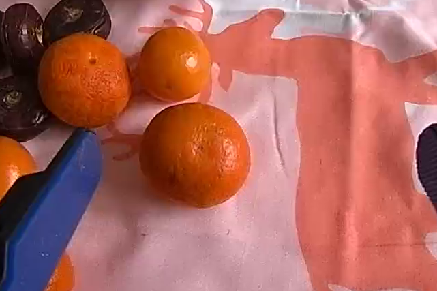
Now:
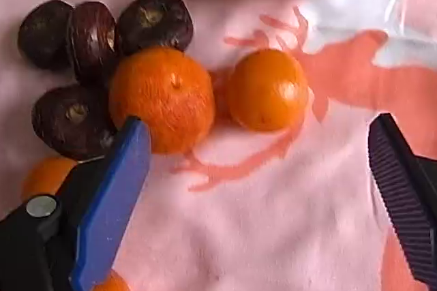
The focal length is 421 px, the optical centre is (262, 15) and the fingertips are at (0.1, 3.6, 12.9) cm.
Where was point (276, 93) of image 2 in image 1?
[178, 61]
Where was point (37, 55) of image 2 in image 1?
out of view
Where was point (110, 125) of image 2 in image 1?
[40, 104]
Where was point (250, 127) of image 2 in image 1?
[162, 97]
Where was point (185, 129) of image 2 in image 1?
[103, 98]
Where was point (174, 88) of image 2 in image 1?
[91, 63]
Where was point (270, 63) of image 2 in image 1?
[173, 37]
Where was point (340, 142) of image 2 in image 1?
[245, 106]
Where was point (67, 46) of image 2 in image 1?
[2, 43]
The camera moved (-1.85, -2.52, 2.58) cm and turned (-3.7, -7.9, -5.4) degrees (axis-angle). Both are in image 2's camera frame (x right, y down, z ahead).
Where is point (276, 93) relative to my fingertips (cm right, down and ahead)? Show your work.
Match in image 1: (178, 61)
Lens distortion: small
Corrected for the turn = (178, 61) rotated by (3.7, 7.9, 5.4) degrees = (235, 28)
Parallax in y = 28 - 93 = -65 px
Pixels from centre = 28 - 15 = 13 px
Depth = (focal length × move down - pixels from centre × move ahead) / parallax = (421 × (-2.52) - 13 × 2.58) / (-65) = (-1060.92 - 33.54) / (-65) = -1094.46 / (-65) = 16.8 cm
Right of the camera = (x - centre x) × depth / focal length = (276 - 262) × 16.8 / 421 = 0.6 cm
Down from the camera = (y - centre y) × depth / focal length = (93 - 15) × 16.8 / 421 = 3.1 cm
Offset = (right, down, depth) - fingertips = (0.6, 3.1, 16.8) - (0.1, 3.6, 12.9) = (0.5, -0.5, 3.9) cm
Between the fingers? no
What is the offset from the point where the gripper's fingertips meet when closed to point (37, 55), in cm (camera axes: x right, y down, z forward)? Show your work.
Match in image 1: out of view, so can't triangulate
Depth by eye ≈ 19.9 cm
Right of the camera ≈ -11.9 cm
Down from the camera ≈ 2.1 cm
Offset = (right, down, depth) - fingertips = (-11.9, 2.1, 19.9) - (0.1, 3.6, 12.9) = (-12.0, -1.5, 7.0) cm
Between the fingers? no
